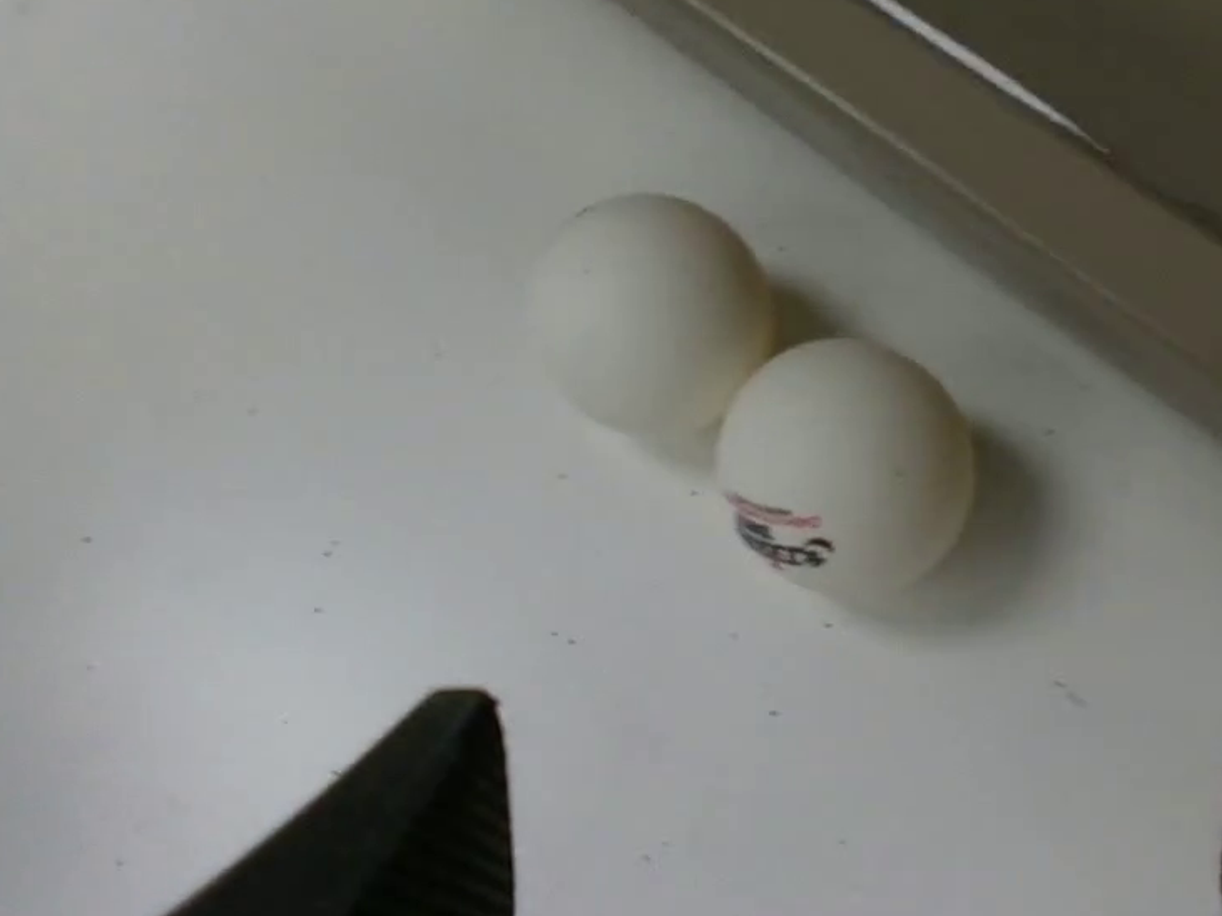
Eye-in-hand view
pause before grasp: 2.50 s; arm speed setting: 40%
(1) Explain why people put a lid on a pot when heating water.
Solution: A lid keeps heat and steam in, so the water boils sooner.
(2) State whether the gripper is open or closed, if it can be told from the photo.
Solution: Only one dark finger is clearly visible, so it can't be told for certain whether the gripper is open or closed.
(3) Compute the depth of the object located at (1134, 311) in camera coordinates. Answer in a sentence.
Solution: From the viewpoint of this photo, the object located at (1134, 311) is 0.17m away.
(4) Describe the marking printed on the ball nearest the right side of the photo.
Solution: A red and black printed logo
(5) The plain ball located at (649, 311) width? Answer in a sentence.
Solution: The real-world width of the plain ball located at (649, 311) is close to 0.04m.
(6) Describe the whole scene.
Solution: Two off-white balls sit side by side on a pale surface scattered with small dark specks, and one of them carries a printed logo. A grey-brown raised edge runs diagonally across the upper right corner. A dark, ridged gripper finger reaches in from the bottom left.
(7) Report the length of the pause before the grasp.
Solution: The pause before the grasp is 2.50 s.
